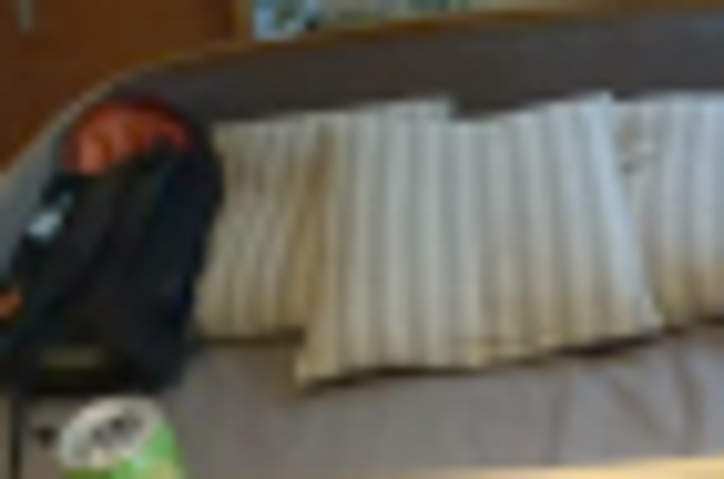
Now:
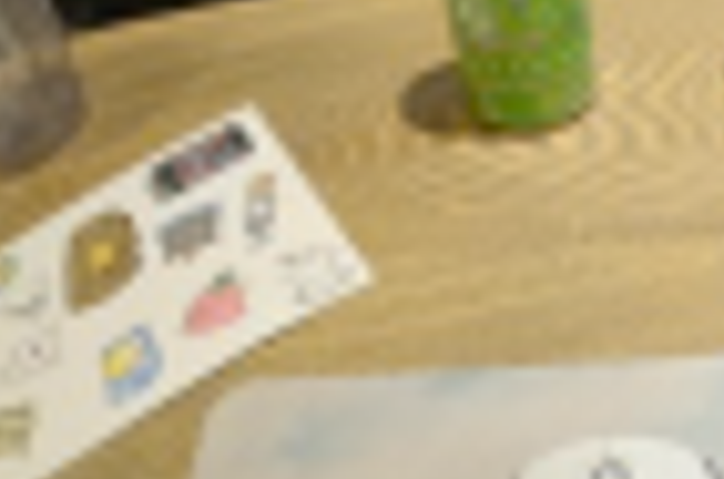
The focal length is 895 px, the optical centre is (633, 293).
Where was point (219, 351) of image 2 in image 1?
out of view
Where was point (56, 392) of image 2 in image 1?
out of view
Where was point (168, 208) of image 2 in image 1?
out of view
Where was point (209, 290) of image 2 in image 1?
out of view
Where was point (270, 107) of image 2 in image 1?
out of view
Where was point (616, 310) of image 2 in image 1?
out of view
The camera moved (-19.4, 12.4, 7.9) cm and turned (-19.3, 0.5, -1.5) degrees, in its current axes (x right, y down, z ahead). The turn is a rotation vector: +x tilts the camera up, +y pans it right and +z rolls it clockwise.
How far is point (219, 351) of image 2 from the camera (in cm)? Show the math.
Same point in image 1: out of view, so can't triangulate
Estimated depth ≈ 30.3 cm
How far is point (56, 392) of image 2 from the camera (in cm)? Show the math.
Same point in image 1: out of view, so can't triangulate
Estimated depth ≈ 29.4 cm
